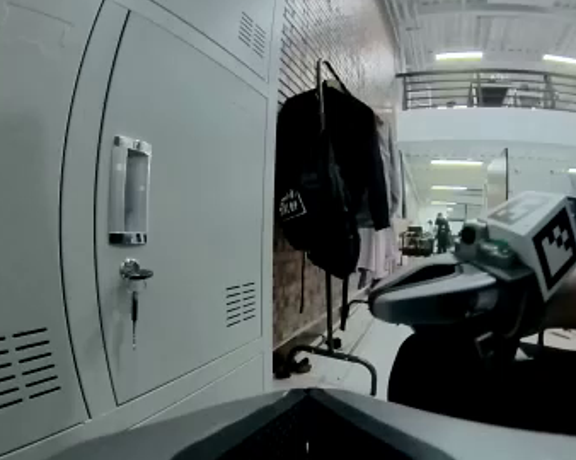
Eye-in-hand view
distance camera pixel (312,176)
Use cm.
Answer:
roughly 93.2 cm
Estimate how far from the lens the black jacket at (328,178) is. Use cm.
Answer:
roughly 90.9 cm
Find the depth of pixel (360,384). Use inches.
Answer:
roughly 47.9 in
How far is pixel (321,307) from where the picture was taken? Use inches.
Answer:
roughly 70.2 in
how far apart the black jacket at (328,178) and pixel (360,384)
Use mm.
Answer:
roughly 1109 mm
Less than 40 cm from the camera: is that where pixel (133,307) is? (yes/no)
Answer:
yes
